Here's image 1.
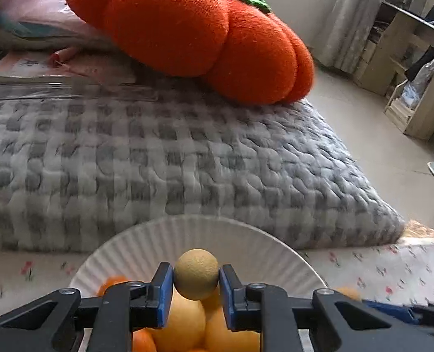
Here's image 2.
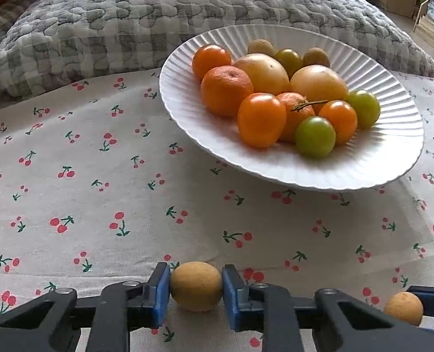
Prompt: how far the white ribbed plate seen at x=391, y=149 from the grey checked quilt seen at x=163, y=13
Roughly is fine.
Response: 24 centimetres

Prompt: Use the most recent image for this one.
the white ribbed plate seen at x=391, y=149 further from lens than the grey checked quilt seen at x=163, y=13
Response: No

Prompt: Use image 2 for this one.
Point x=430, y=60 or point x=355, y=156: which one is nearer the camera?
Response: Point x=355, y=156

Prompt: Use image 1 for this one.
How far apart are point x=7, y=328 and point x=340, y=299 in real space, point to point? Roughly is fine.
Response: 10 centimetres

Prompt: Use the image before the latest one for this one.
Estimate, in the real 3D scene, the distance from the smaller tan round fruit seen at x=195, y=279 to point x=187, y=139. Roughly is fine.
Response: 18 centimetres

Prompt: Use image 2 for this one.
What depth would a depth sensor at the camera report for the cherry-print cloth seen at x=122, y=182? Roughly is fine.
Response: 21 centimetres

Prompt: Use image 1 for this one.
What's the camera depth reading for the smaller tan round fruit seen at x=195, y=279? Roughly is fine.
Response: 13 centimetres

